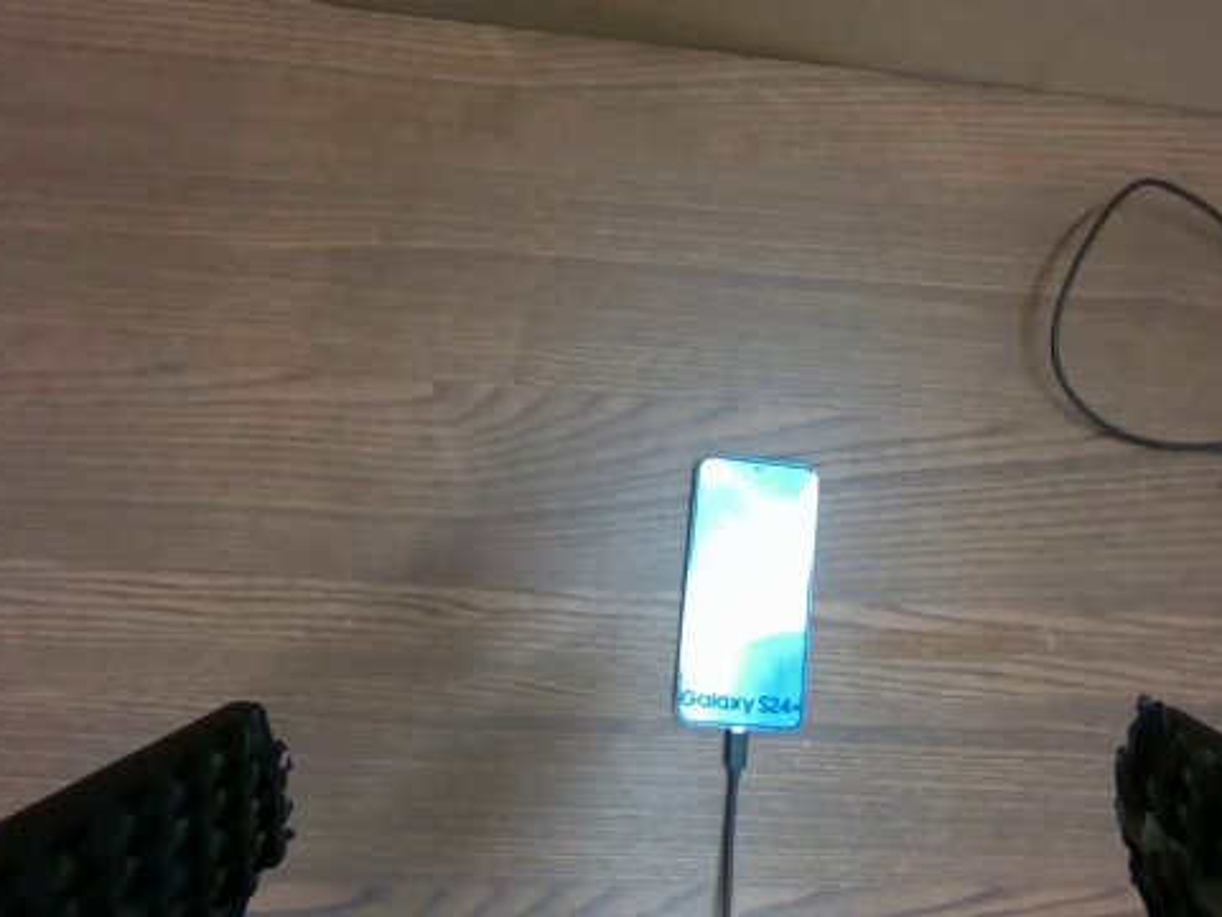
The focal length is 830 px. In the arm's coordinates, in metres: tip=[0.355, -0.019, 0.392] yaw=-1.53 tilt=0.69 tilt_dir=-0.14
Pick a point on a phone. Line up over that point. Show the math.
Phone: pixel (747, 584)
Spot straight below the gripper: (573, 668)
Error right in the picture: about 0.100 m
Error up in the picture: about 0.050 m
Picture right, in the arm's axes = (cos(yaw), sin(yaw)) = (cos(-1.53), sin(-1.53)) = (0.041, -0.999)
Picture up, in the arm's axes = (-sin(yaw), cos(yaw)) = (0.999, 0.041)
Move = error right * picture right + error up * picture up = 0.100 * (0.041, -0.999) + 0.050 * (0.999, 0.041) = (0.054, -0.098) m
Goal = tip + move = (0.355, -0.019) + (0.054, -0.098) = (0.409, -0.117) m
Length of the move = sqrt(0.054^2 + (-0.098)^2) = 0.112 m
Lined up before the move (within 0.02 m)? 0.112 >= 0.02, so no
